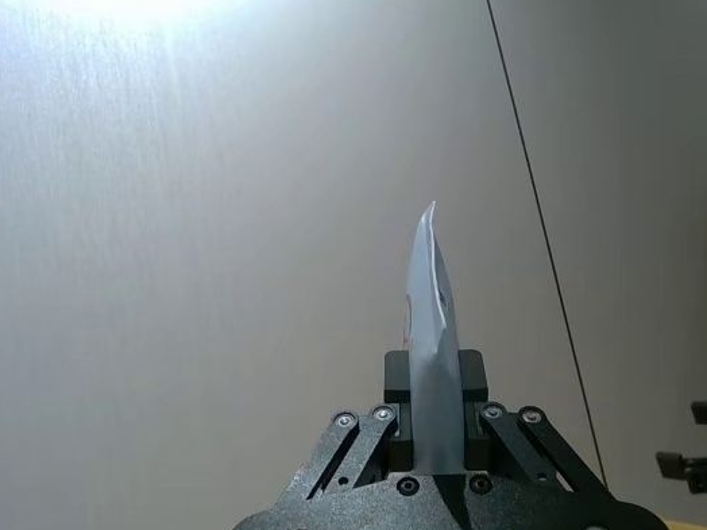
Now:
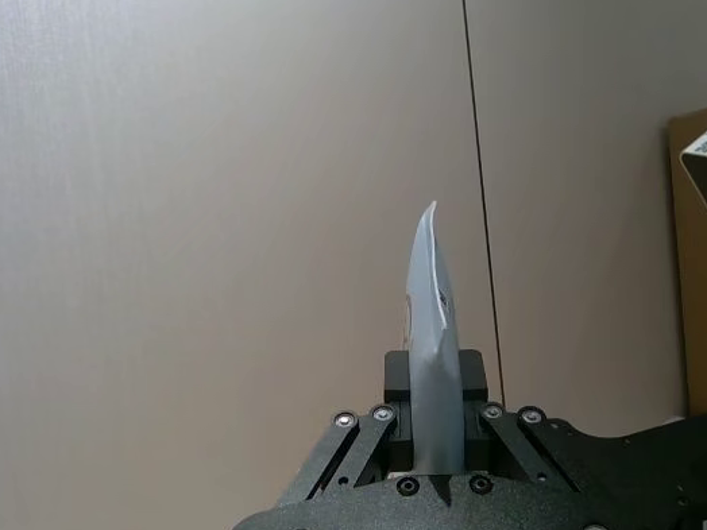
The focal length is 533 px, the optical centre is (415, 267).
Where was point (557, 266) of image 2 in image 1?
[641, 338]
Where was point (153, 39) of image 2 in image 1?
[252, 186]
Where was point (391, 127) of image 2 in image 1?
[463, 228]
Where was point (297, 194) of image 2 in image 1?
[385, 304]
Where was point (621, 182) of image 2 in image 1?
[692, 245]
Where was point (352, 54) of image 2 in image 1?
[421, 168]
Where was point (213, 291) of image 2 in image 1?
[319, 406]
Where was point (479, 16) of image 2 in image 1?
[531, 113]
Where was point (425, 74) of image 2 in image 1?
[488, 174]
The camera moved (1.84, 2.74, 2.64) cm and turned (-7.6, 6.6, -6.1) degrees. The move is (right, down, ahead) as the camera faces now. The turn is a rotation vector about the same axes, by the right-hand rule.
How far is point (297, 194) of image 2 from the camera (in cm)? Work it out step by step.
In image 1: (385, 304)
Lens distortion: small
With the camera's turn undone = (385, 304) rotated by (7.6, -6.6, 6.1) degrees = (323, 227)
Disparity in y = 227 - 194 = 33 px
Pixels from centre = 227 - 267 = -40 px
Depth = (focal length * move down - pixels from centre * move ahead) / disparity = (533 * 2.74 - (-40) * 2.64) / 33 = (1460.42 - (-105.6)) / 33 = 1566.02 / 33 = 47.5 cm
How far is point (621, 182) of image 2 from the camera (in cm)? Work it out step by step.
In image 1: (692, 245)
Lens distortion: small
With the camera's turn undone = (692, 245) rotated by (7.6, -6.6, 6.1) degrees = (625, 202)
Disparity in y = 202 - 182 = 20 px
Pixels from centre = 202 - 267 = -65 px
Depth = (focal length * move down - pixels from centre * move ahead) / disparity = (533 * 2.74 - (-65) * 2.64) / 20 = (1460.42 - (-171.6)) / 20 = 1632.02 / 20 = 81.6 cm
